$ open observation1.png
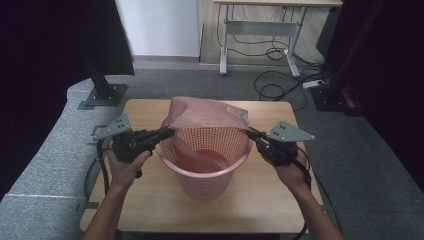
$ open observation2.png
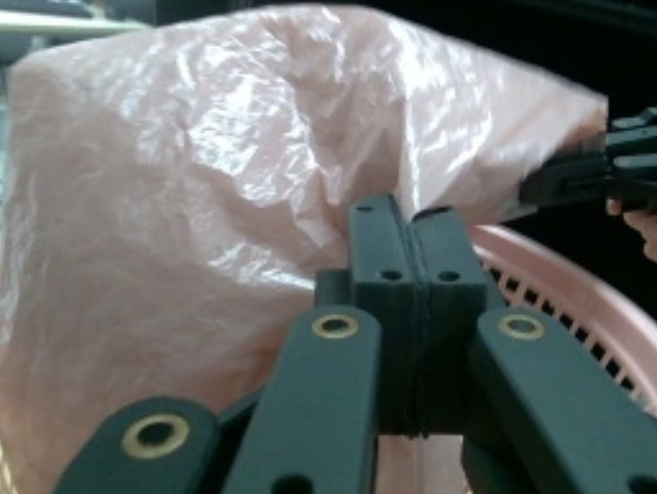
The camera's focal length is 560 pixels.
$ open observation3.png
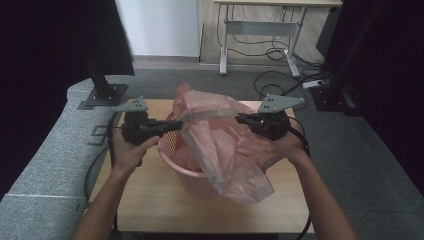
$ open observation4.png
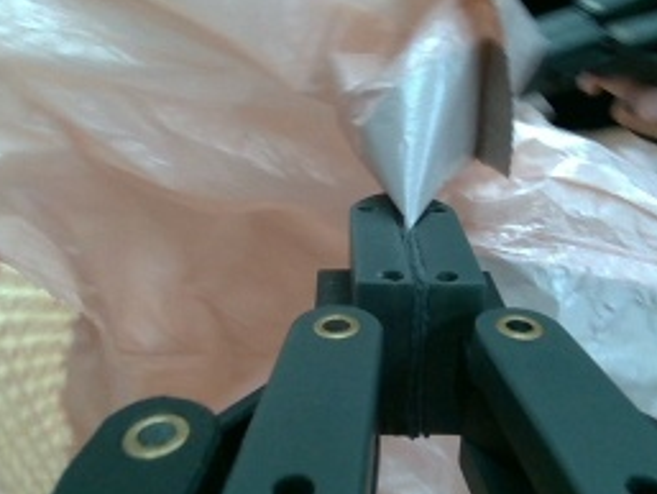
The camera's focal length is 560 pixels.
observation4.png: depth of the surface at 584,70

22.2 cm

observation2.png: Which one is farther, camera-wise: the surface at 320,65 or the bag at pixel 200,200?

The surface at 320,65

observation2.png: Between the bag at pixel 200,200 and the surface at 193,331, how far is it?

3.3 cm

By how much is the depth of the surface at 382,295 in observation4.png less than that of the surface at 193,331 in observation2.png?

5.6 cm

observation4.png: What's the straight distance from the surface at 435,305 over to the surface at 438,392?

1.4 cm

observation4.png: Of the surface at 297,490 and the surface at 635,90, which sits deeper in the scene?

The surface at 635,90

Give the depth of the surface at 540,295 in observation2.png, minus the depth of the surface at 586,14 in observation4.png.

5.7 cm

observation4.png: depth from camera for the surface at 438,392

8.7 cm

